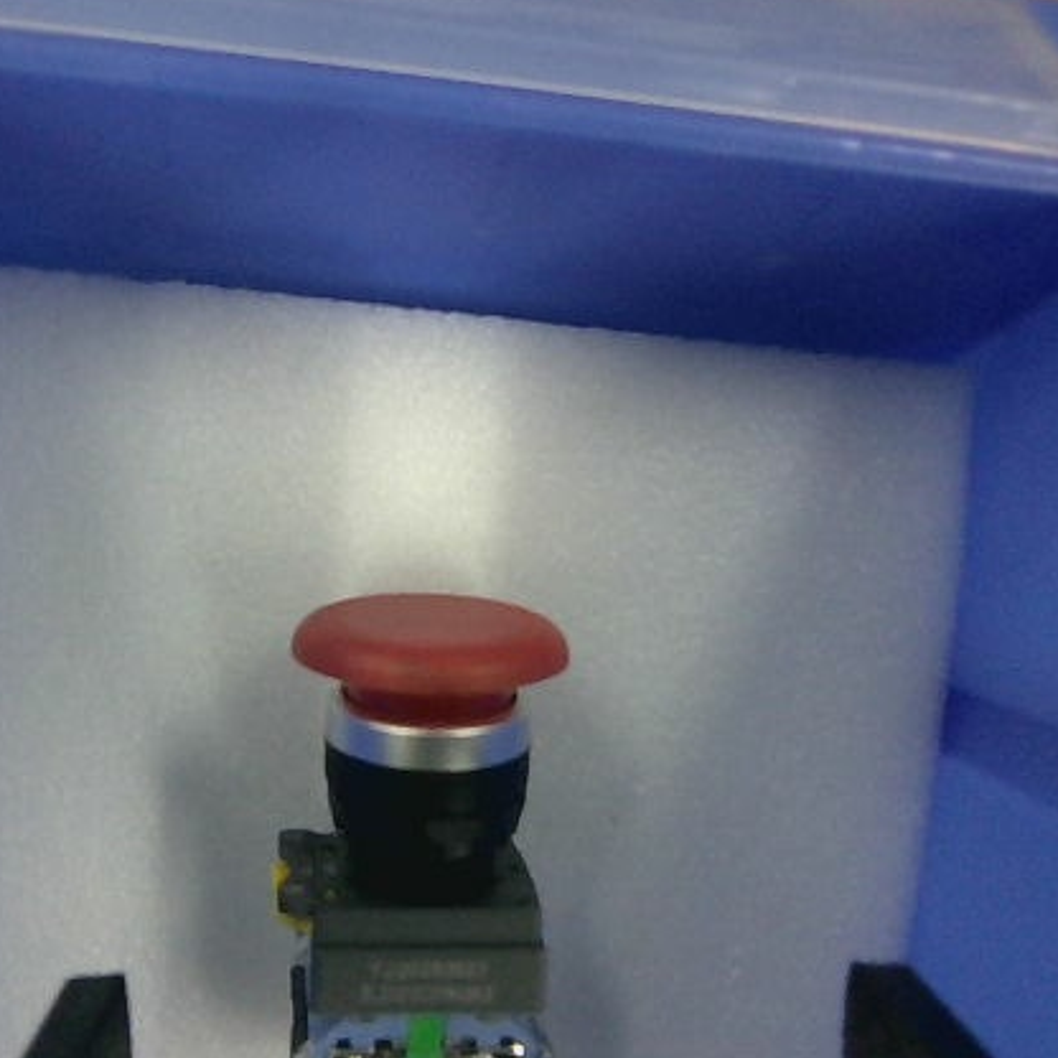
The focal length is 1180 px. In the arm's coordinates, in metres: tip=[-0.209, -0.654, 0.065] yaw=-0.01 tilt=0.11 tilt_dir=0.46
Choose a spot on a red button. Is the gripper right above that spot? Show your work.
Red button: pixel (420, 659)
Where the gripper would land: (480, 995)
Error right in the image ≈ -0.007 m
Error up in the image ≈ 0.046 m
Image right, in the arm's axes = (cos(yaw), sin(yaw)) = (cos(-0.01), sin(-0.01)) = (1.000, -0.010)
Image up, in the arm's axes = (-sin(yaw), cos(yaw)) = (0.010, 1.000)
Move = error right · image right + error up · image up = -0.007 · (1.000, -0.010) + 0.046 · (0.010, 1.000) = (-0.007, 0.046) m
Target = tip + move = (-0.209, -0.654) + (-0.007, 0.046) = (-0.216, -0.608) m
Distance to move = √((-0.007)² + 0.046²) = 0.047 m
Lined up (within 0.02 m)? 0.047 ≥ 0.02, so no
